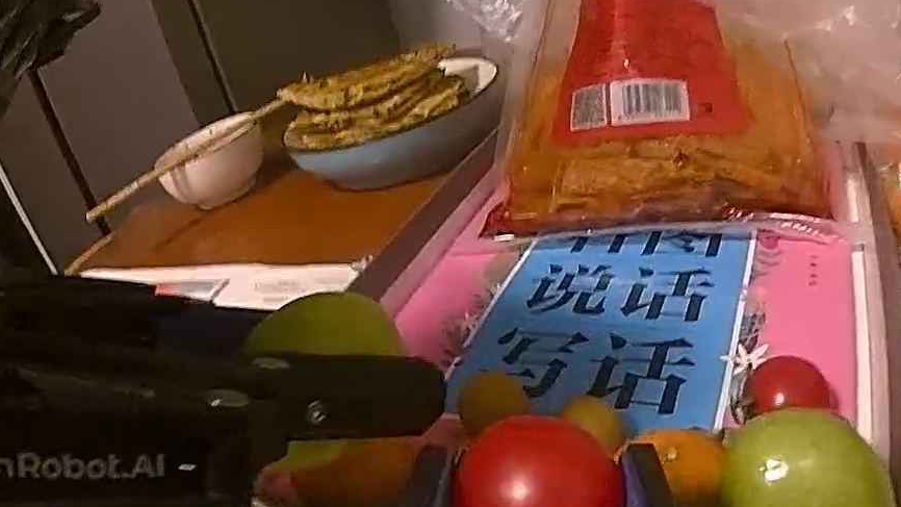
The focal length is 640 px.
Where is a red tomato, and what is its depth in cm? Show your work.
Position in the image: (538, 493)
Opposite edges: (453, 492), (622, 492)
Apparent span = 622 - 453 = 169 px
Actual span ≈ 3.0 cm
Distance from the camera = focal length × actual span / apparent span = 640 × 3.0 / 169 = 11.4 cm
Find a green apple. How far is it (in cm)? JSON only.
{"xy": [336, 320], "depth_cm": 14.9}
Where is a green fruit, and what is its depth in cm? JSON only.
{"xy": [804, 489], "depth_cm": 12.4}
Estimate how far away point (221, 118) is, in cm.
91.9
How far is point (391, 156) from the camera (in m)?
0.437
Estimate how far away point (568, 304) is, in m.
0.287
